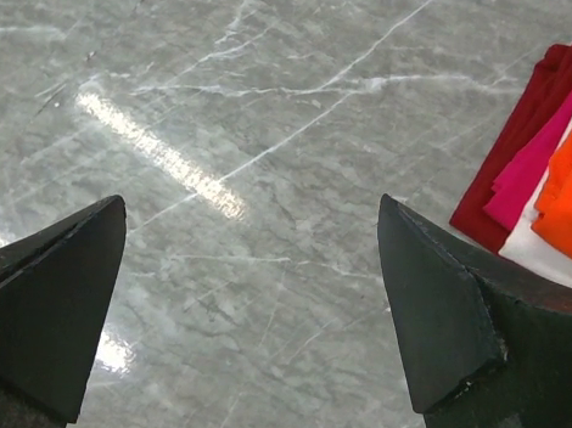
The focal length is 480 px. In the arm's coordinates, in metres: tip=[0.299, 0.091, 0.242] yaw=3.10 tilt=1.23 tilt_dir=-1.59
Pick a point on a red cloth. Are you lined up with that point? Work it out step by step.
Red cloth: pixel (564, 66)
Going straight down, the gripper lands at: (278, 279)
Offset right in the picture ≈ 0.237 m
Offset up in the picture ≈ 0.168 m
Picture right, in the arm's axes = (cos(yaw), sin(yaw)) = (cos(3.10), sin(3.10)) = (-0.999, 0.042)
Picture up, in the arm's axes = (-sin(yaw), cos(yaw)) = (-0.042, -0.999)
Move = offset right × picture right + offset up × picture up = 0.237 × (-0.999, 0.042) + 0.168 × (-0.042, -0.999) = (-0.244, -0.158) m
Target = tip + move = (0.299, 0.091) + (-0.244, -0.158) = (0.055, -0.067) m
Distance to move = √((-0.244)² + (-0.158)²) = 0.291 m
Lined up (within 0.02 m)? 0.291 ≥ 0.02, so no
